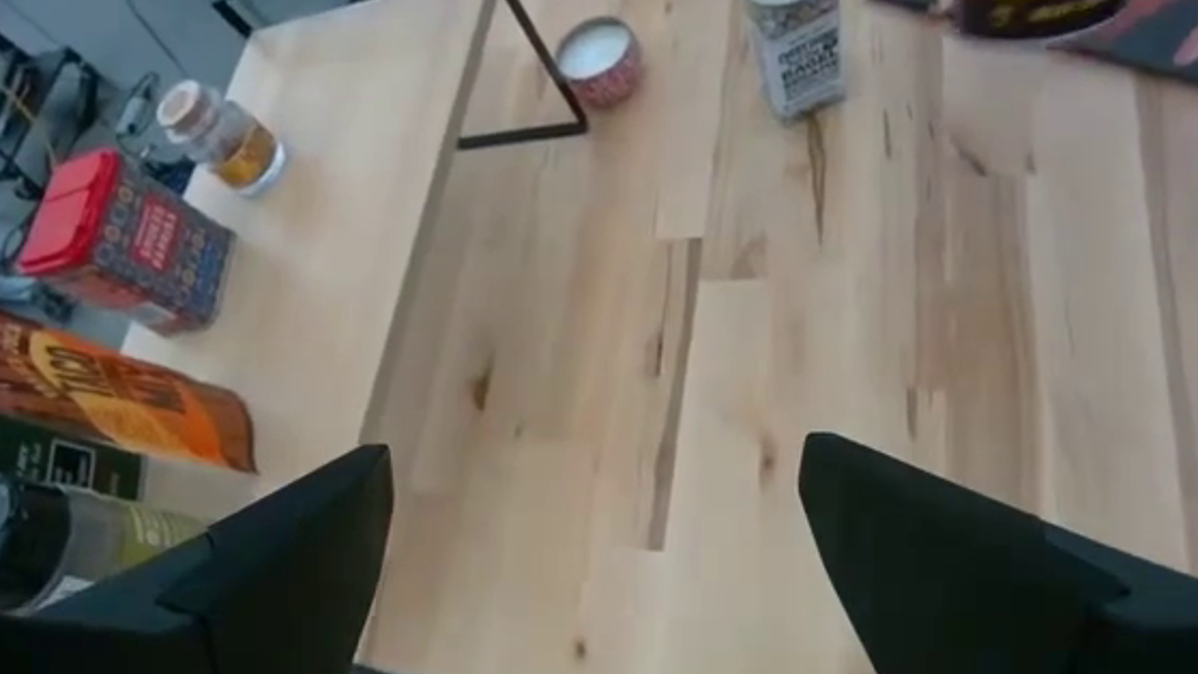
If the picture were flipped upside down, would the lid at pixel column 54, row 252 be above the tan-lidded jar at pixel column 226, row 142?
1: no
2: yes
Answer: 2
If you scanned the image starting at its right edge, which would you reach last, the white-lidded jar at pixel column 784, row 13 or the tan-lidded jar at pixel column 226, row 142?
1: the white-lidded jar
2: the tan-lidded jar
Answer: 2
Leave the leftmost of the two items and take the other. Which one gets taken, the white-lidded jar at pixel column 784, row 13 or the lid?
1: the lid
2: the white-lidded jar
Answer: 2
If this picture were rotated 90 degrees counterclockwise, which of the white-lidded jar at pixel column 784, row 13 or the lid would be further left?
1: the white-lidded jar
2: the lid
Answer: 1
